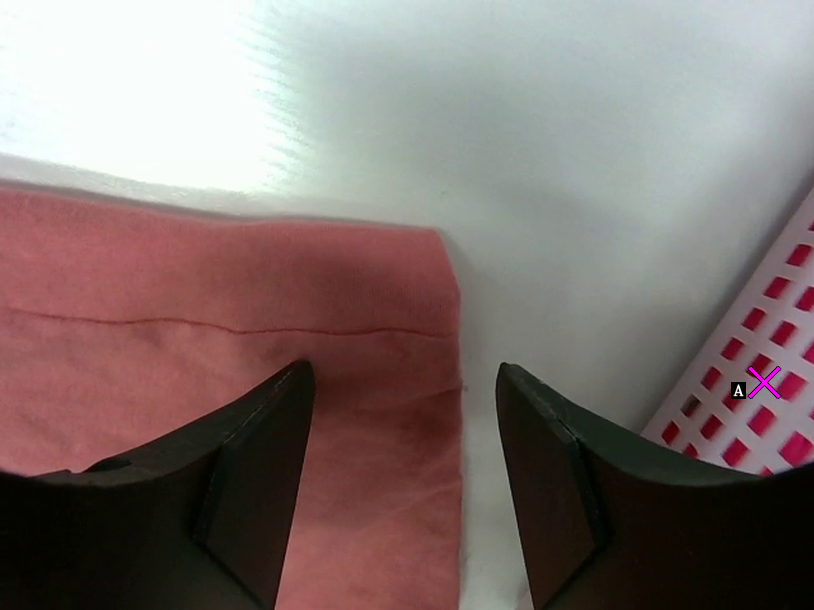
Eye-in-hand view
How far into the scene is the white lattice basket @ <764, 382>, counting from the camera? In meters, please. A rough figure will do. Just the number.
0.13
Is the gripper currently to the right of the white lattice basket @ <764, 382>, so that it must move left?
No.
